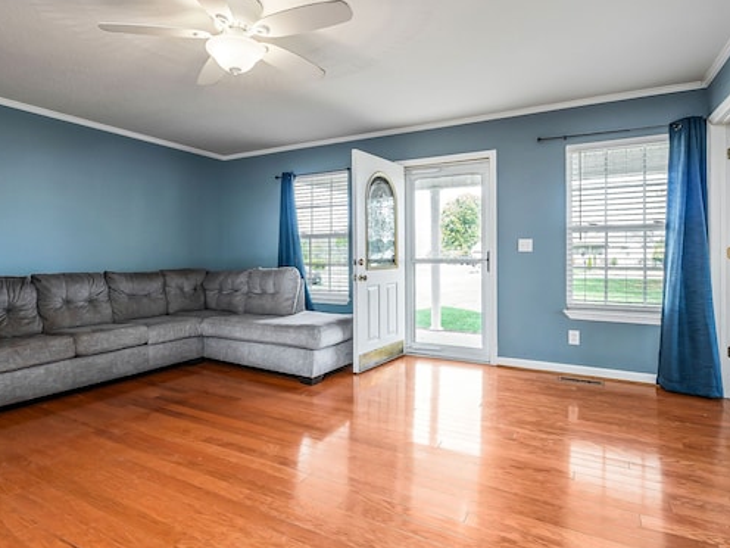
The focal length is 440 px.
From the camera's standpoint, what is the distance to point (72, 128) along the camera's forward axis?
169 inches

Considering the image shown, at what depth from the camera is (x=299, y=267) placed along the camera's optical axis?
212 inches

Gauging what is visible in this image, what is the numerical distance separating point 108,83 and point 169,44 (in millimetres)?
1013

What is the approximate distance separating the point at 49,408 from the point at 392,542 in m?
2.85

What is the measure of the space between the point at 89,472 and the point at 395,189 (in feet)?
11.8

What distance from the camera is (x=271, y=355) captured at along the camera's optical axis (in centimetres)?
410

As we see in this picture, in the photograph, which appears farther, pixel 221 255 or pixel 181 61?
pixel 221 255

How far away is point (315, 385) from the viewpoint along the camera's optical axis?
12.7ft

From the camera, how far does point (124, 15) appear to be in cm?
247

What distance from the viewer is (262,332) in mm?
4138

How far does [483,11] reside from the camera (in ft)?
8.28

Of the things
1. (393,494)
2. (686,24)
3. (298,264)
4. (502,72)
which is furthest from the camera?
(298,264)

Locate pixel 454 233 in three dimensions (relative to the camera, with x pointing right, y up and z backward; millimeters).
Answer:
(948, 443, -4860)

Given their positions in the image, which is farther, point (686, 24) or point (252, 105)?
point (252, 105)

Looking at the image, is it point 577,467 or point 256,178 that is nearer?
point 577,467

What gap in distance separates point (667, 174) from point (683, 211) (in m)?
0.39

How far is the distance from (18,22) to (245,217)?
11.8 ft

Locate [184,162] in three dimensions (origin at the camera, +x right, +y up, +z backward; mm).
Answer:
(-2364, 1455, -5608)

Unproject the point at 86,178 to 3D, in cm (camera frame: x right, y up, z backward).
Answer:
(-292, 100, -443)

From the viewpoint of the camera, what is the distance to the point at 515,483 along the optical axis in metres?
2.25

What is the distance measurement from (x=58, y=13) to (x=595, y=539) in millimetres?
3717

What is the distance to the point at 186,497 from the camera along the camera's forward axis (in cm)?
204

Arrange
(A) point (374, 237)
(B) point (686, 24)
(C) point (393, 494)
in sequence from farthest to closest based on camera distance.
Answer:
(A) point (374, 237), (B) point (686, 24), (C) point (393, 494)
